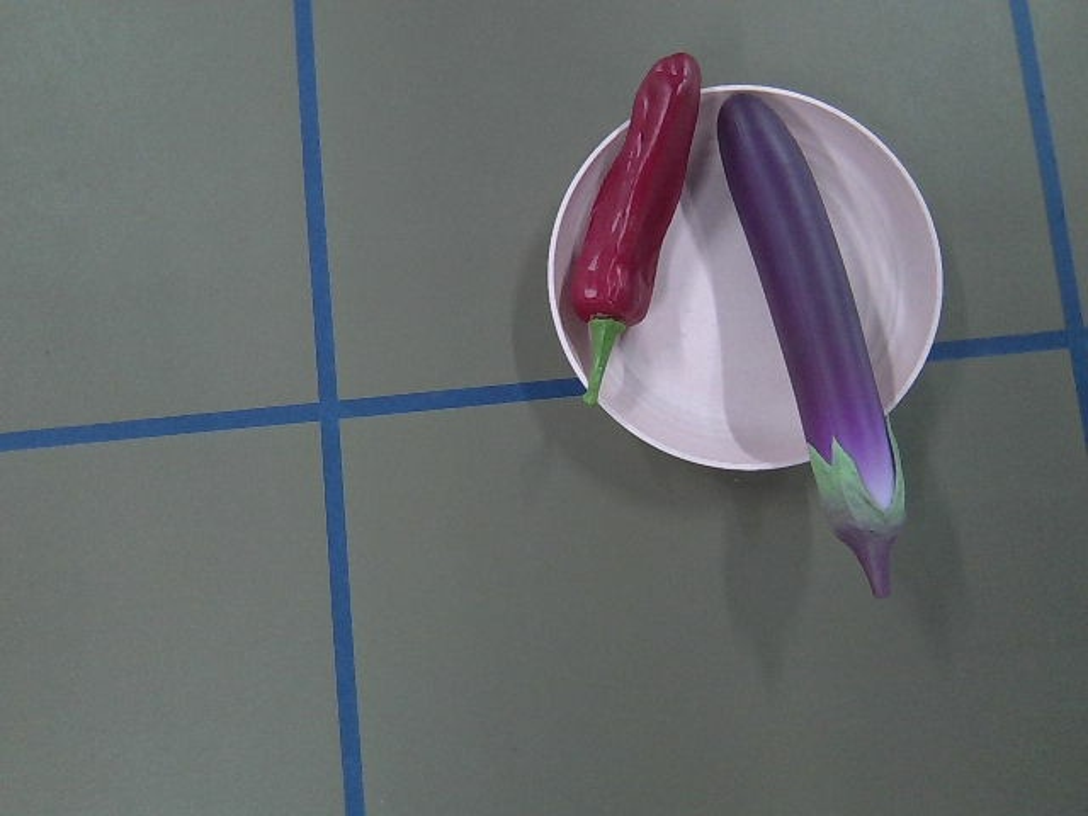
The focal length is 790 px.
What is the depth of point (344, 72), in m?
0.44
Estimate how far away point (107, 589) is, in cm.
41.5
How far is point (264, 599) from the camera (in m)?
0.41
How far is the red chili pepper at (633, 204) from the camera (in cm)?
38.7
